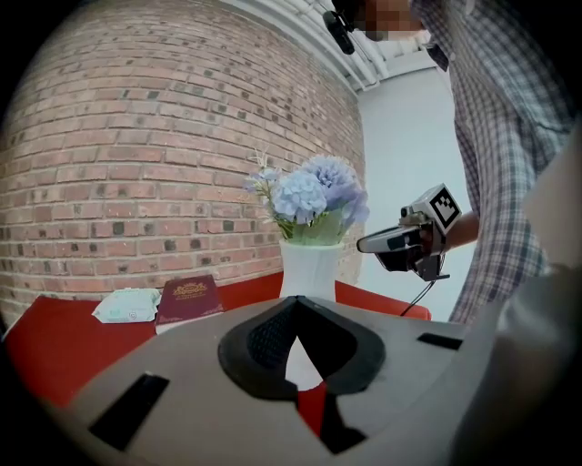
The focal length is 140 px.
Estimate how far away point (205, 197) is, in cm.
41.9
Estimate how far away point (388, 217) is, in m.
1.194
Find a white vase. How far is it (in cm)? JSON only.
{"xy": [310, 268], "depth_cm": 13.7}
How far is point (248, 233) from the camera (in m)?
0.543
